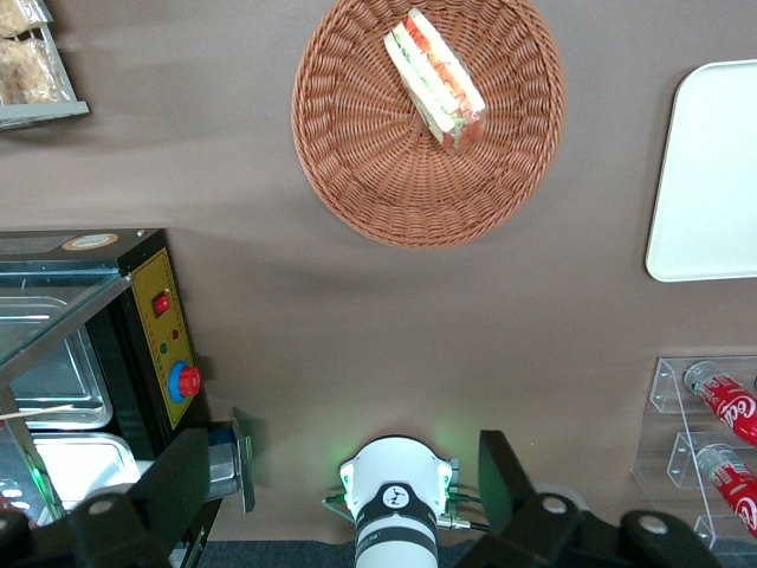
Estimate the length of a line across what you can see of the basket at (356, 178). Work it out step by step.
Physical size ≈ 29.1 cm
Edges: (292, 124), (562, 124)
Size in the image = 562 - 292 = 270 px
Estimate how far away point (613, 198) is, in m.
0.579
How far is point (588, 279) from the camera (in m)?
0.627
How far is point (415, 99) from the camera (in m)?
0.466
